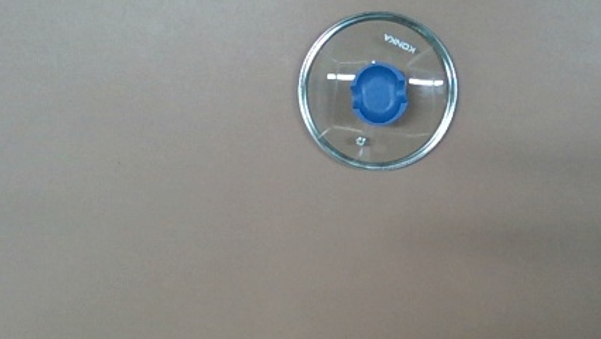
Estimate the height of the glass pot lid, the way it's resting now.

It's 0.057 metres tall.

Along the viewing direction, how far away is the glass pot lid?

It's roughly 0.549 metres from the lens.

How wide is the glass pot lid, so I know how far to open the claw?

Best guess: 0.169 metres.

